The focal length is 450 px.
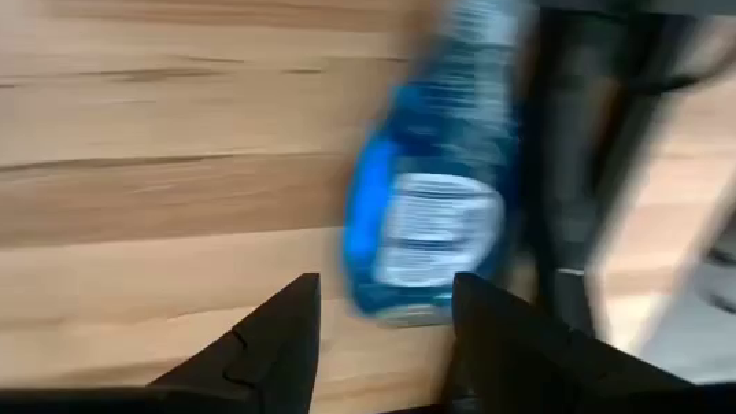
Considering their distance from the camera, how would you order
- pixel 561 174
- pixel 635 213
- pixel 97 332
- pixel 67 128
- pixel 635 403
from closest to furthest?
pixel 635 403, pixel 67 128, pixel 561 174, pixel 97 332, pixel 635 213

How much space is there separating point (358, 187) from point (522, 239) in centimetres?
11.0

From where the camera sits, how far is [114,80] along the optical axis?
0.671 feet

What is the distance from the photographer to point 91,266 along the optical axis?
0.246m

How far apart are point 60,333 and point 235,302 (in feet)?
0.350

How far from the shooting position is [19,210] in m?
0.220

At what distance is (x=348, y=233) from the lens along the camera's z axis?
0.259 metres

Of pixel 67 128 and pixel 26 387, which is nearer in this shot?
pixel 67 128

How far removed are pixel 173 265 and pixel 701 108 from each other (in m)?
0.350

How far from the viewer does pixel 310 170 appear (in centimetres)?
26.5

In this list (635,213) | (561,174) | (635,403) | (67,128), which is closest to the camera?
(635,403)

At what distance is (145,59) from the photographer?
0.671 feet

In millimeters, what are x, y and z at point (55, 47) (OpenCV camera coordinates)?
(-138, -70, 190)

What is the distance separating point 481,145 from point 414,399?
0.963ft

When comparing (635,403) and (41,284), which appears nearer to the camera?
(635,403)

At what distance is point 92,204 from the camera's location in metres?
0.232

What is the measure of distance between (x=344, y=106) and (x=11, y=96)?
0.520ft

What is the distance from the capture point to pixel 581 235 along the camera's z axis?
263mm

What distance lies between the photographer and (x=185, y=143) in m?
0.232

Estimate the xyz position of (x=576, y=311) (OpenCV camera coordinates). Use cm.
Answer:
(12.4, 6.3, 26.9)

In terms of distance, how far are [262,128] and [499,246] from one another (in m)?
0.158

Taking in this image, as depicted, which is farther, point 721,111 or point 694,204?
point 694,204

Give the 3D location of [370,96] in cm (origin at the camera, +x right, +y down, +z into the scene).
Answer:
(0.1, -6.2, 25.3)
